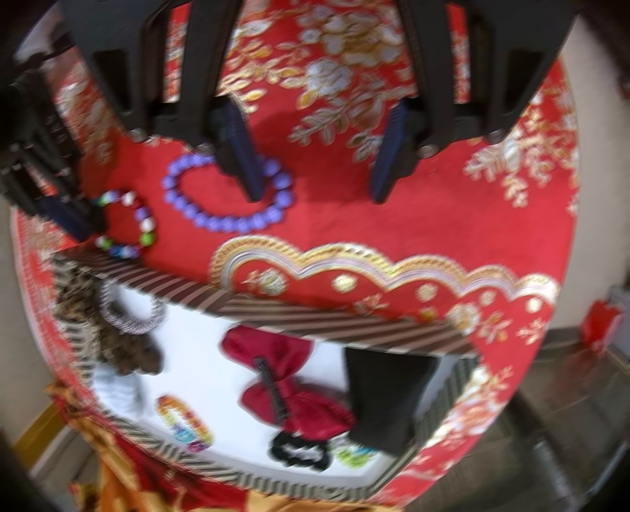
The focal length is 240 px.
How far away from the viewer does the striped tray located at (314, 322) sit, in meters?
The distance between the lens and the striped tray located at (314, 322) is 0.120 meters.
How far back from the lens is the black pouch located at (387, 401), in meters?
Looking through the camera, the black pouch located at (387, 401) is about 0.110 meters away.
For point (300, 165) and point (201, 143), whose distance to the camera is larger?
Of point (300, 165) and point (201, 143), the one farther from the camera is point (300, 165).
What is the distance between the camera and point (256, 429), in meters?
The depth of point (256, 429) is 0.174 meters.
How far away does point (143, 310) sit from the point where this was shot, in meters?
The distance from the camera to point (143, 310) comes out to 0.151 meters.
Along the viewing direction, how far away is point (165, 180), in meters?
In camera coordinates, point (165, 180) has a depth of 0.122 meters.
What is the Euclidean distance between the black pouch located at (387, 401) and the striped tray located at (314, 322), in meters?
The direct distance between the black pouch located at (387, 401) and the striped tray located at (314, 322) works out to 0.060 meters.
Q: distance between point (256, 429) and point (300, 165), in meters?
In the real scene, point (256, 429) and point (300, 165) are separated by 0.218 meters, point to point.
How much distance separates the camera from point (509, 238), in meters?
Seen from the camera, point (509, 238) lies at a depth of 0.126 meters.
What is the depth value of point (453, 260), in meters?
Looking through the camera, point (453, 260) is about 0.132 meters away.
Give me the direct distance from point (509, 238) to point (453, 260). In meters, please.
Going straight from point (509, 238) to point (453, 260) covers 0.049 meters.
